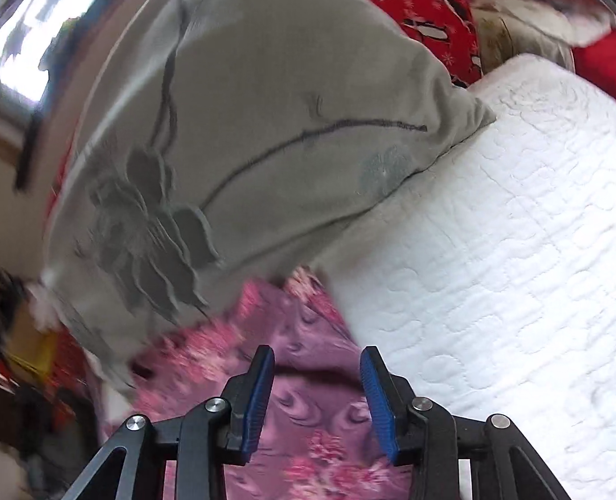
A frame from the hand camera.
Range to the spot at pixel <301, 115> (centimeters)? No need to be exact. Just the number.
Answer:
16
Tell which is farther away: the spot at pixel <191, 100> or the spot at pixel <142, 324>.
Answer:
spot at pixel <142, 324>
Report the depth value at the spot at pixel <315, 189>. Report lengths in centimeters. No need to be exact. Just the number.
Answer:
19
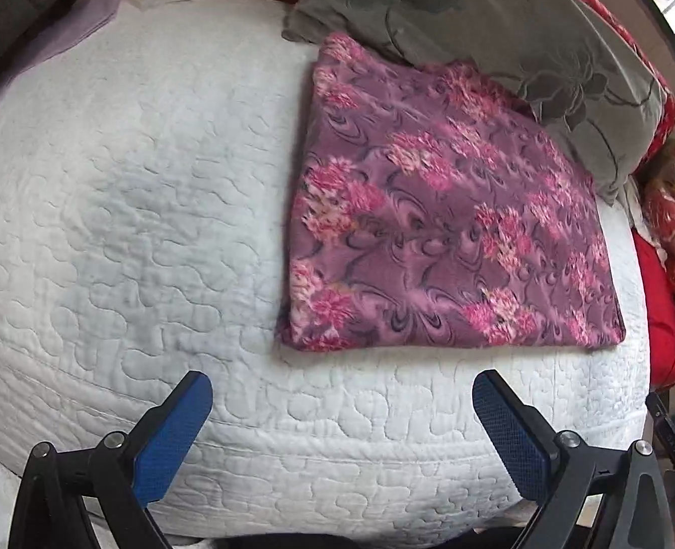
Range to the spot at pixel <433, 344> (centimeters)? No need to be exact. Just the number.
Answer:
17
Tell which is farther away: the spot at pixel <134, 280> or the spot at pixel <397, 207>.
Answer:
spot at pixel <397, 207>
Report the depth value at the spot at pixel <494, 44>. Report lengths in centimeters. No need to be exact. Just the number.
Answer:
26
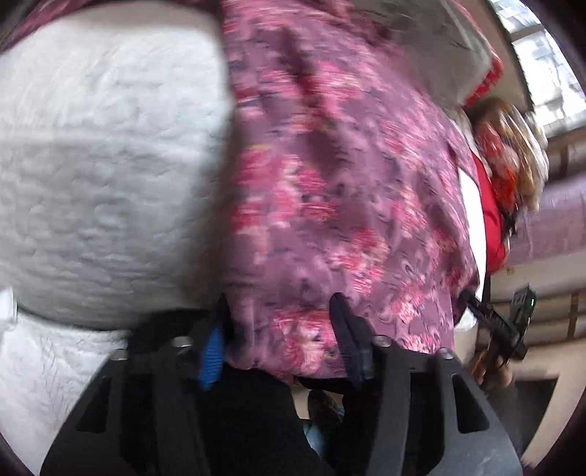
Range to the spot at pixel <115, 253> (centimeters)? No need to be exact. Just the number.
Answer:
10
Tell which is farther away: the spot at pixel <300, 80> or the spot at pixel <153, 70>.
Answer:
spot at pixel <300, 80>
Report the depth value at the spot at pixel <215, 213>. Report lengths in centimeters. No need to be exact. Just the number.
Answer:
12
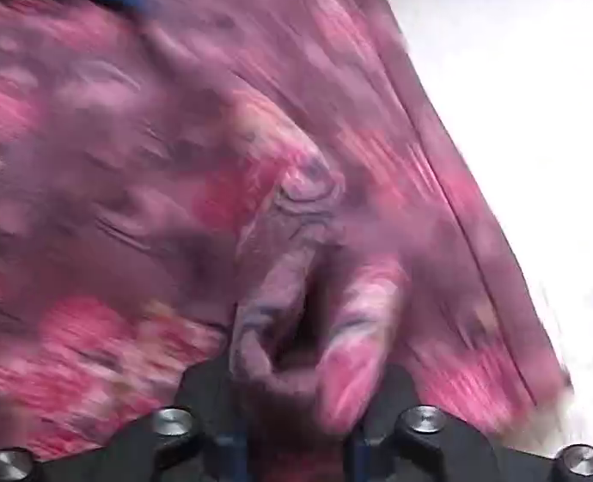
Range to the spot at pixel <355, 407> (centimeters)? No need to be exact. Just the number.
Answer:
9
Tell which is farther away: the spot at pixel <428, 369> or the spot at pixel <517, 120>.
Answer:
spot at pixel <517, 120>
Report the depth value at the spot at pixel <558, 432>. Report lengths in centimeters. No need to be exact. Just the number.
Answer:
13
